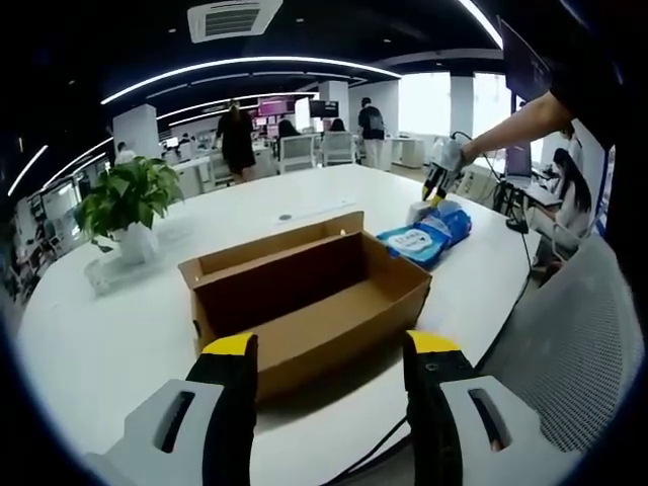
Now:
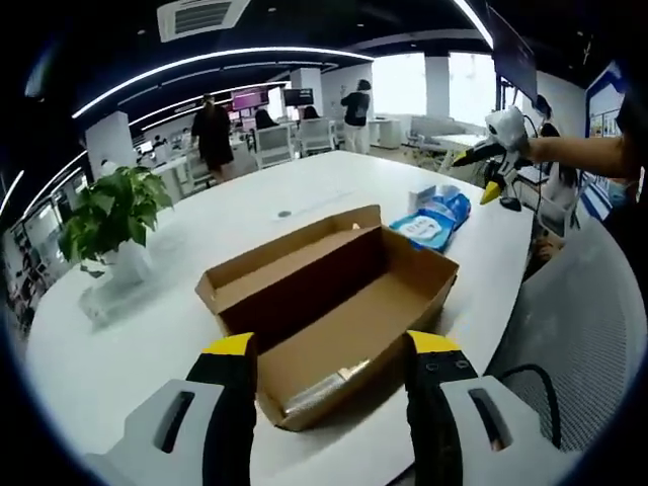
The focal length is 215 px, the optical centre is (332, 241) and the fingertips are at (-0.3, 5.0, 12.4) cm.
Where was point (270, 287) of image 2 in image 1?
[245, 272]
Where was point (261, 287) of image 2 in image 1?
[237, 271]
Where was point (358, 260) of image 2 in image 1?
[336, 262]
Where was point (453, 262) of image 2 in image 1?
[423, 272]
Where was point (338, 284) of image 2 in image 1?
[313, 282]
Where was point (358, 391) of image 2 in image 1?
[315, 379]
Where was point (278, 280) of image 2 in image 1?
[253, 268]
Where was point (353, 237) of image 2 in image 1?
[332, 239]
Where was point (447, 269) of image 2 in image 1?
[417, 279]
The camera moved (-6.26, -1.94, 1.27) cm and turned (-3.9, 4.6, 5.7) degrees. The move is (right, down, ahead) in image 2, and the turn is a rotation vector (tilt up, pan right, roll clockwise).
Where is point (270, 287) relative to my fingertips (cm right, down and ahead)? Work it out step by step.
In image 1: (245, 272)
Lens distortion: too large to triangulate
Depth ≈ 25.9 cm
Right of the camera ≈ -7.8 cm
Down from the camera ≈ 5.8 cm
Offset = (right, down, depth) - fingertips = (-7.8, 5.8, 25.9) - (-0.3, 5.0, 12.4) = (-7.5, 0.8, 13.5) cm
If I closed now, would that point be between the fingertips? no
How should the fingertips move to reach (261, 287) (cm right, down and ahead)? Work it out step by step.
In image 1: (237, 271)
Lens distortion: too large to triangulate
Depth ≈ 26.1 cm
Right of the camera ≈ -9.1 cm
Down from the camera ≈ 5.9 cm
Offset = (right, down, depth) - fingertips = (-9.1, 5.9, 26.1) - (-0.3, 5.0, 12.4) = (-8.8, 0.9, 13.7) cm
If I closed now, would that point be between the fingertips? no
